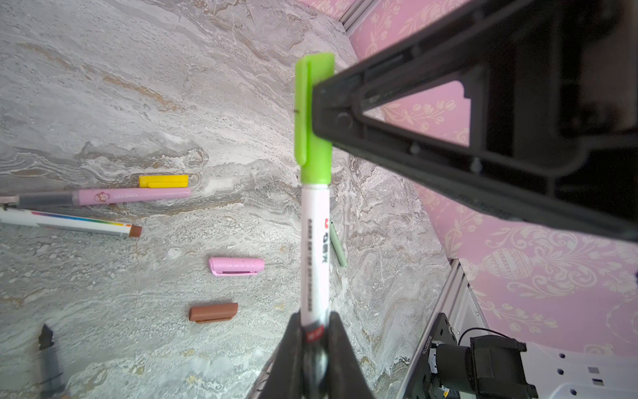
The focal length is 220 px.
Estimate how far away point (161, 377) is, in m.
0.181
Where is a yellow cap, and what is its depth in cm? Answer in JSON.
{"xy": [163, 180], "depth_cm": 21.8}
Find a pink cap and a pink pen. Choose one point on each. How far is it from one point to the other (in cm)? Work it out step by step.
Pink cap: pixel (236, 267), depth ≈ 23.5 cm
Pink pen: pixel (120, 197), depth ≈ 19.3 cm
Gap in the image plane ≈ 10.9 cm
Depth gap = 23.5 - 19.3 = 4.2 cm
Total distance = √(gap in the image plane² + depth gap²) = √(10.9² + 4.2²) = 11.7 cm
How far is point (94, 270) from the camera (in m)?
0.176
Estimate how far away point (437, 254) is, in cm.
57.3
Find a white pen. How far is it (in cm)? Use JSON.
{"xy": [313, 242], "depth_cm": 7.6}
